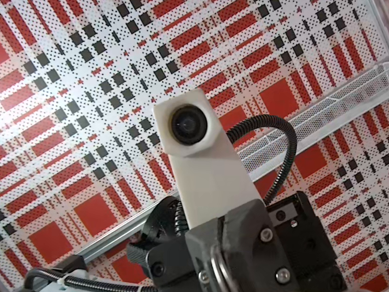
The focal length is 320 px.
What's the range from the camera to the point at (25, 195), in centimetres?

80.3 centimetres.

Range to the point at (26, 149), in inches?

31.3 inches.

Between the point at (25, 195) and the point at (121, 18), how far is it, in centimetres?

41.5 centimetres.

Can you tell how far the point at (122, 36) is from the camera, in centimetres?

75.4 centimetres.

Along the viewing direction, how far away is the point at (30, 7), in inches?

30.5 inches.

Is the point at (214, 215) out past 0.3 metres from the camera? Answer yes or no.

No.

